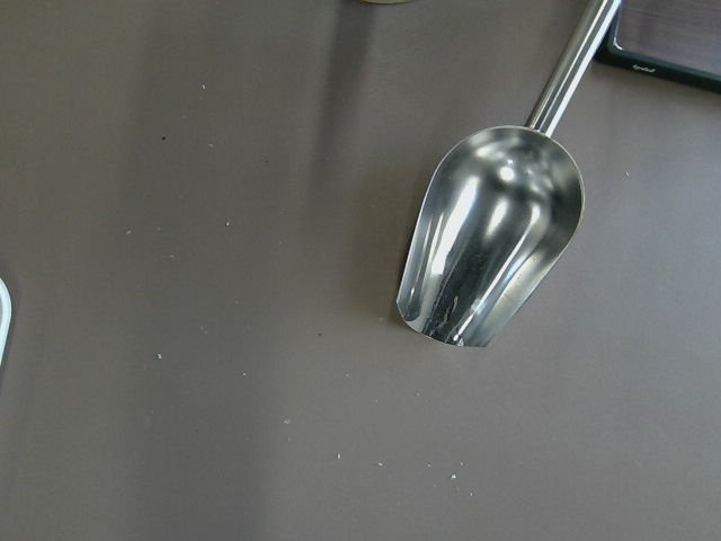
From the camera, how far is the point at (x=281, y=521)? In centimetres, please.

It's 35.1 centimeters away.

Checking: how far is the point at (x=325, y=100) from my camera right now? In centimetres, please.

It's about 35.3 centimeters away.

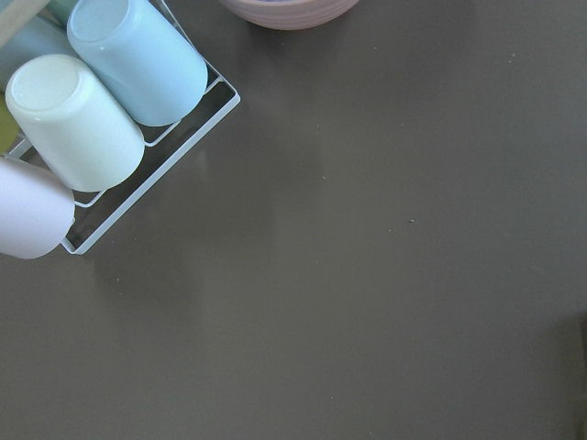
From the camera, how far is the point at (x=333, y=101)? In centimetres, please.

It's 41.7 centimeters away.

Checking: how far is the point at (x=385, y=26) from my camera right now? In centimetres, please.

It's about 42.1 centimeters away.

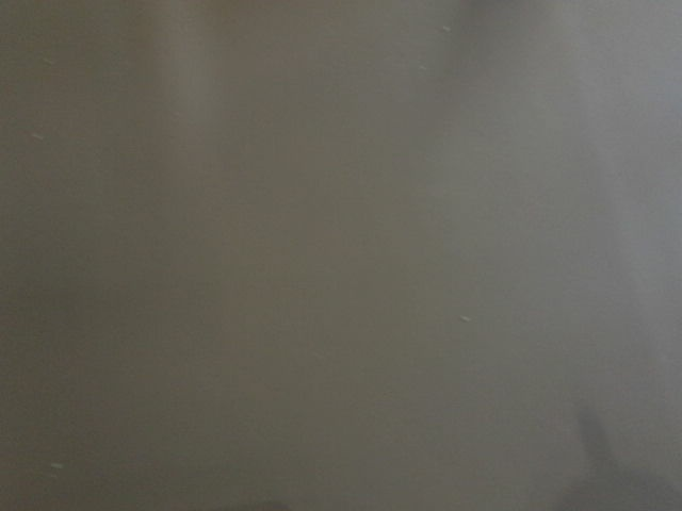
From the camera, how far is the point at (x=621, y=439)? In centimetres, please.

It's 34.0 centimeters away.

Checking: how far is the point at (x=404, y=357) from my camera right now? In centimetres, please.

It's about 33.6 centimeters away.

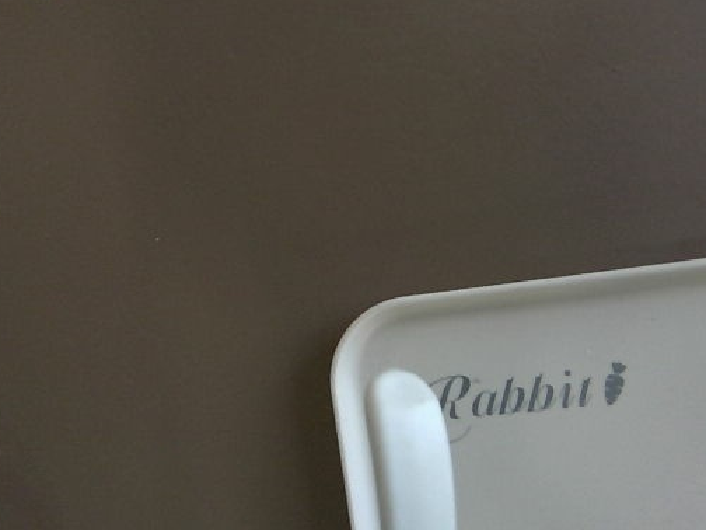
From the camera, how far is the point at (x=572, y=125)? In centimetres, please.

It's 25.9 centimeters away.

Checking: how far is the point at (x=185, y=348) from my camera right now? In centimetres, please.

It's about 29.1 centimeters away.

